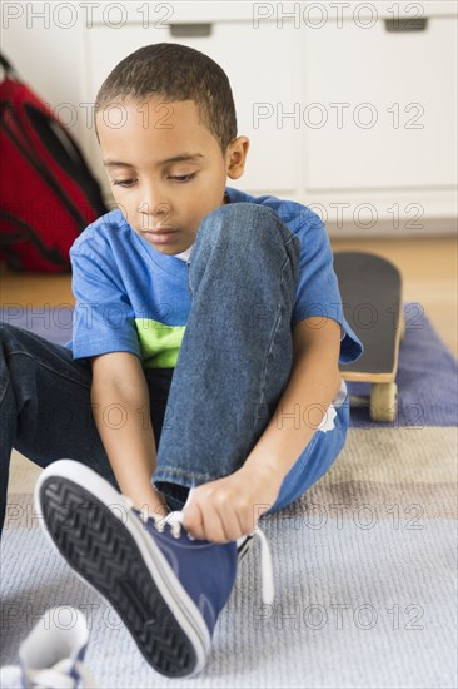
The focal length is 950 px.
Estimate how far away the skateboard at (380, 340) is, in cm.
167.3
